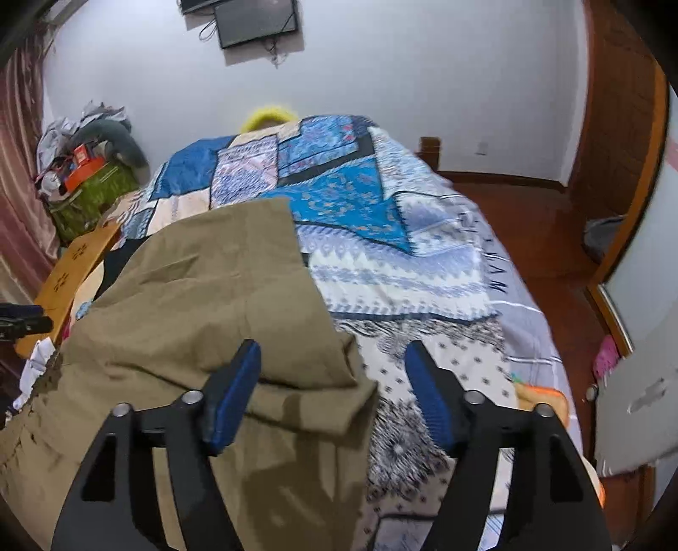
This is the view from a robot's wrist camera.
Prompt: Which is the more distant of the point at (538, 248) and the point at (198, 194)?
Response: the point at (538, 248)

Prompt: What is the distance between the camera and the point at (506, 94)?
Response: 39.4 inches

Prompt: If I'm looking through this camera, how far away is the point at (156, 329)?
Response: 7.1 inches

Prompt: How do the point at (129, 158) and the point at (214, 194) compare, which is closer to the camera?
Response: the point at (214, 194)

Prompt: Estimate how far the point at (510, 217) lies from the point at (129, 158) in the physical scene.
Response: 91.7 inches

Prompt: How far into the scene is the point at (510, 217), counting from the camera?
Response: 48.0 inches

